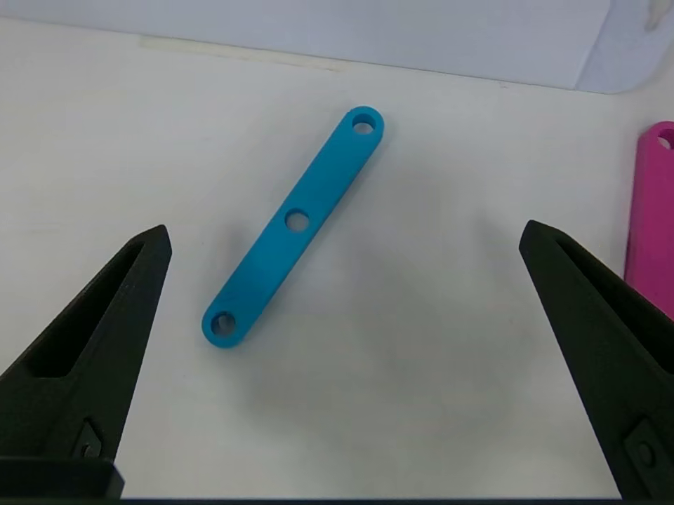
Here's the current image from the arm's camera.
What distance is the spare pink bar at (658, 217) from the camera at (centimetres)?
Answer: 18.5
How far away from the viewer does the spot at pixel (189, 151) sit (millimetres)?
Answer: 201
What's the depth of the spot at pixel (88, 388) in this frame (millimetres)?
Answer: 77
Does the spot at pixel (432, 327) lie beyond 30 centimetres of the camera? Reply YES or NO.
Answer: NO
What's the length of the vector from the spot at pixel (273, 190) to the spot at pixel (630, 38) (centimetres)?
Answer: 16.0
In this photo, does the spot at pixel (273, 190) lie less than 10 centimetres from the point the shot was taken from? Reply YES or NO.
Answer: NO
